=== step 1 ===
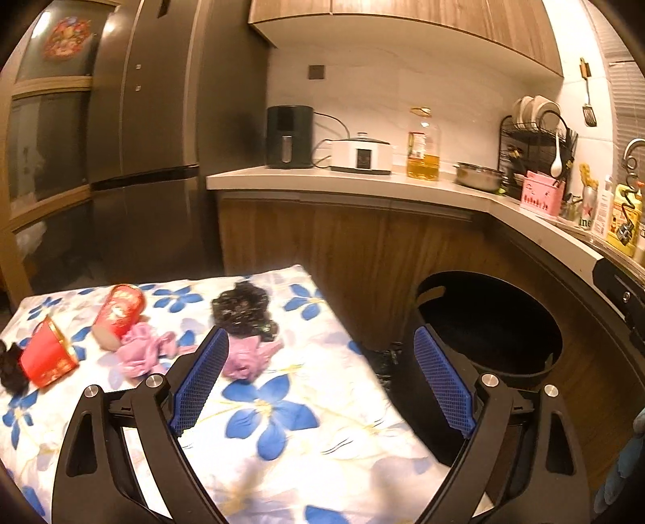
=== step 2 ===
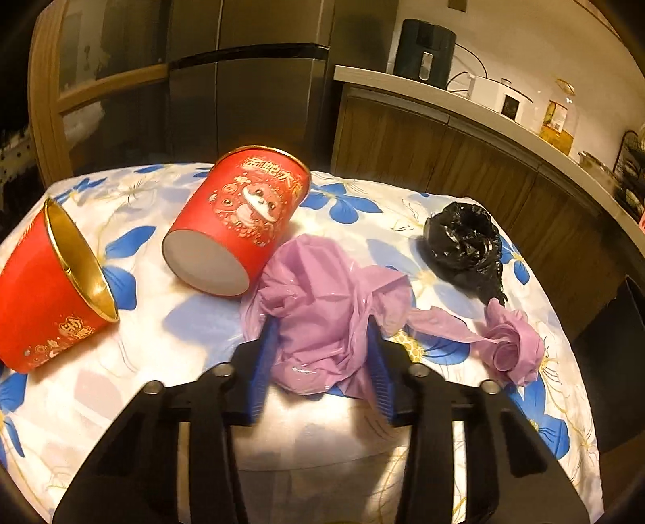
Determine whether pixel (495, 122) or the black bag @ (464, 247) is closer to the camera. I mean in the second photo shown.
The black bag @ (464, 247).
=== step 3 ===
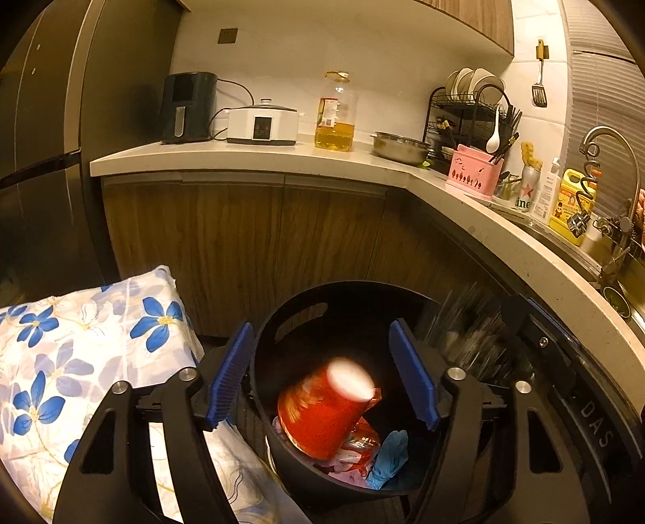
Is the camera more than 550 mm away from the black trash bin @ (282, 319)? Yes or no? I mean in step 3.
No.
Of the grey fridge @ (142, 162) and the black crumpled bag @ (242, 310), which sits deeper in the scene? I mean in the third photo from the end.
The grey fridge.
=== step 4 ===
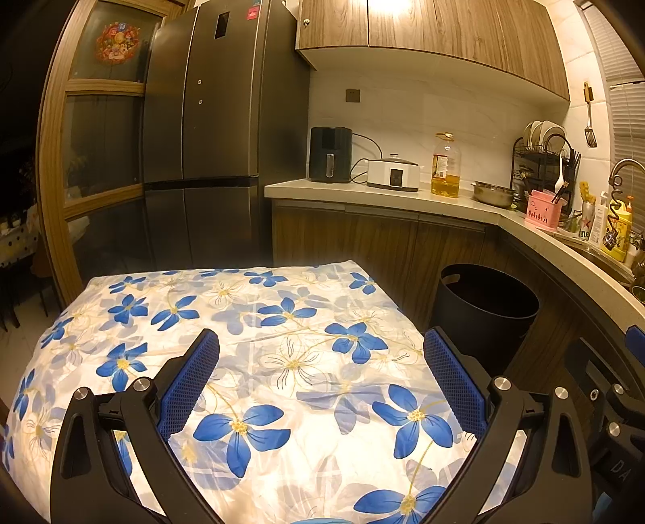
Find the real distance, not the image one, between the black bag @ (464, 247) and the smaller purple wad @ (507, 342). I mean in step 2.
87 mm.
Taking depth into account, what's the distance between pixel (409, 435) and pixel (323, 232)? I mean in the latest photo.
885 mm.
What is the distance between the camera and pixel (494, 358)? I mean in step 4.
336 mm.
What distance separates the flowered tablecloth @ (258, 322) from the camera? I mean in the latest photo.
395 mm.
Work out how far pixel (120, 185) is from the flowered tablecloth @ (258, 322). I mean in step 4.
1299 mm.
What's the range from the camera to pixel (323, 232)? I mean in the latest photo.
1037 mm.
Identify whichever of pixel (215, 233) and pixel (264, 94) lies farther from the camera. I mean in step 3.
Pixel (264, 94).
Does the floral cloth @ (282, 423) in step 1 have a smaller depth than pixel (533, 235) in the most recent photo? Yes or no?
Yes.
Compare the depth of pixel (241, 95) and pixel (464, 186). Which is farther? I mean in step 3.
Pixel (241, 95).
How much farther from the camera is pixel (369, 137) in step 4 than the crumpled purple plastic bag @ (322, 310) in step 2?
1222 mm.
